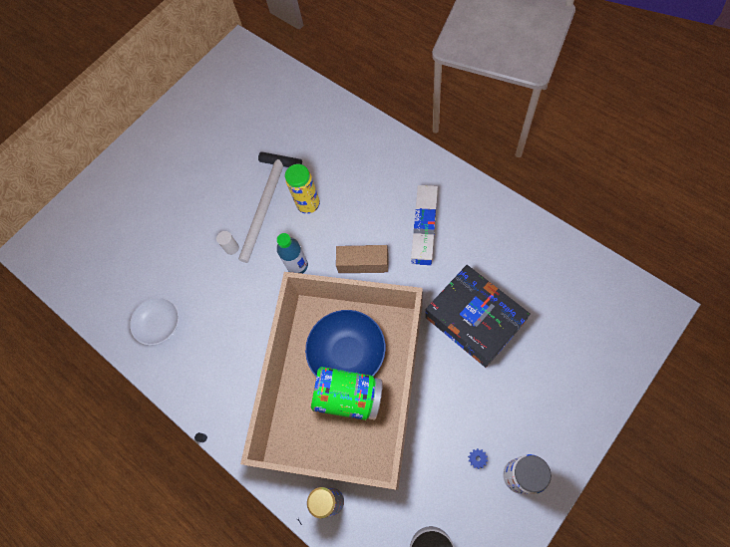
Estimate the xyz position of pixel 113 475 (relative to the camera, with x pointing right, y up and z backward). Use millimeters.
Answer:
(-924, -744, -2045)

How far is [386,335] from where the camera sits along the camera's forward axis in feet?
4.087

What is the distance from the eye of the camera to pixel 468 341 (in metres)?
1.160

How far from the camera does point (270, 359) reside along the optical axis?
3.734ft

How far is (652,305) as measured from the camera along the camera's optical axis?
121.6cm

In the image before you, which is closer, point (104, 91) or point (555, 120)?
point (104, 91)

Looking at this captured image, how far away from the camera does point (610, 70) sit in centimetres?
250.5

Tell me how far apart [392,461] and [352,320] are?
1.032ft

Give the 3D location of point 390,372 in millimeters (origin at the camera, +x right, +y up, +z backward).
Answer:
(56, -217, -1214)

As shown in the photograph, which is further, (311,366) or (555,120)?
(555,120)

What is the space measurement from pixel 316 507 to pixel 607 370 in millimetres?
669

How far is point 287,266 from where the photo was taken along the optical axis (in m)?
1.279

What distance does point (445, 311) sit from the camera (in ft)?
3.900

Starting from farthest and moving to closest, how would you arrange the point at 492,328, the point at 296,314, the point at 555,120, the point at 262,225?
the point at 555,120
the point at 262,225
the point at 296,314
the point at 492,328

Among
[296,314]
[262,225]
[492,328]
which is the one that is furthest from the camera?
[262,225]

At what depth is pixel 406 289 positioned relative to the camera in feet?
3.798

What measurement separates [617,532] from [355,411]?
127.8 centimetres

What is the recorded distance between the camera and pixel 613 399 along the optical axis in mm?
1151

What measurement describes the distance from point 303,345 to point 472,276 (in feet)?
1.338

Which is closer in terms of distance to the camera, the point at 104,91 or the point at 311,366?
the point at 311,366

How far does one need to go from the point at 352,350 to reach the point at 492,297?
0.329 meters

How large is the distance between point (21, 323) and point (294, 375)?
5.433 feet

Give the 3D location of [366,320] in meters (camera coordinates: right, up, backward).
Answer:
(0.003, -0.104, -1.229)
